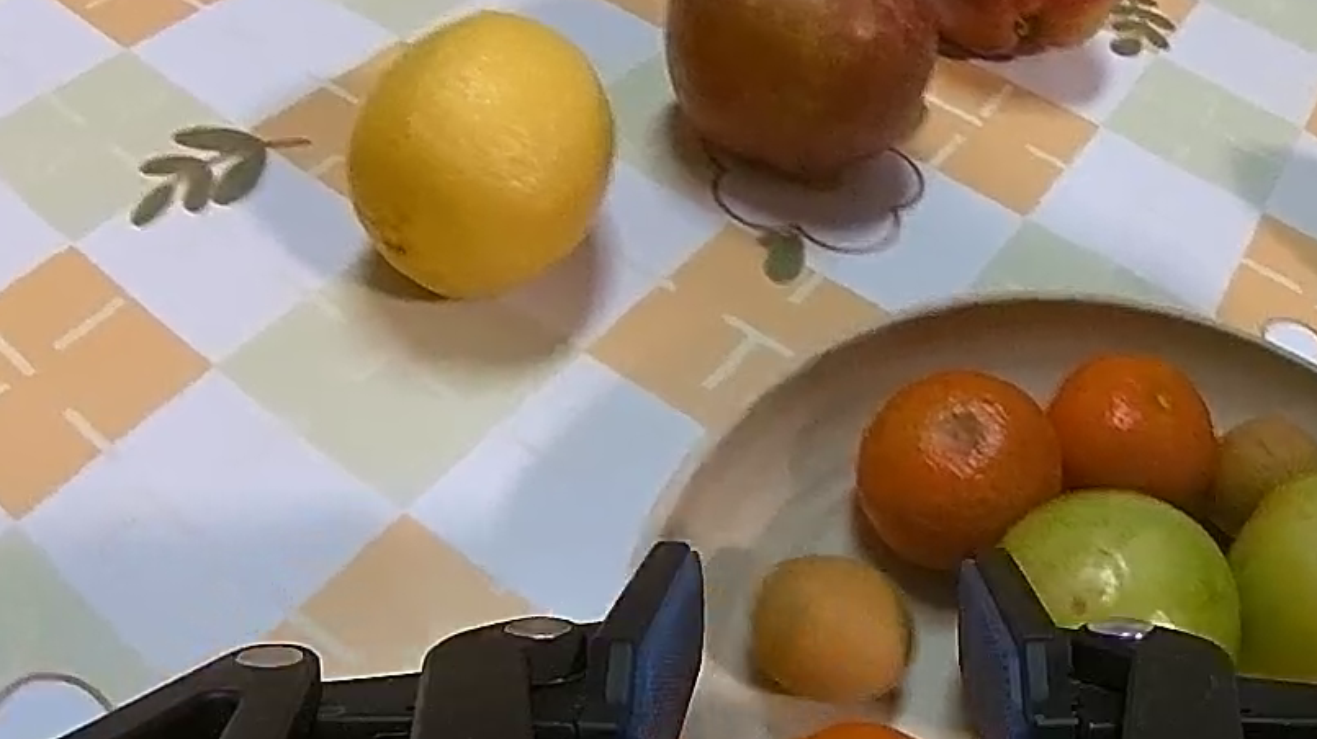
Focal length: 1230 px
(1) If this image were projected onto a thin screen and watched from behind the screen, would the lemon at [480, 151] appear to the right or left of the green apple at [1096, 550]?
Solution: right
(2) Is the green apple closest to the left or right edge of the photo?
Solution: right
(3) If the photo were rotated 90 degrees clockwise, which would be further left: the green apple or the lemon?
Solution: the green apple
